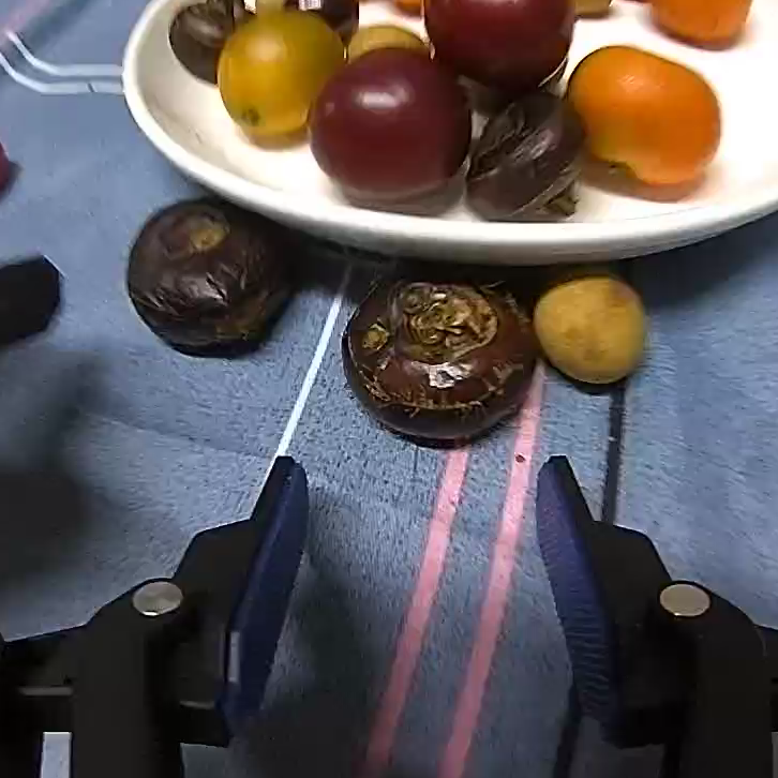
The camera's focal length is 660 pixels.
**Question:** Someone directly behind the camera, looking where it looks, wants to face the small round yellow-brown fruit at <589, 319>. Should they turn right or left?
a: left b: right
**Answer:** b: right

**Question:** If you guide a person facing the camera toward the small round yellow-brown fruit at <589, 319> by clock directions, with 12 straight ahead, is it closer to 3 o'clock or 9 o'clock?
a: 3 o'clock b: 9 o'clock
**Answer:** b: 9 o'clock

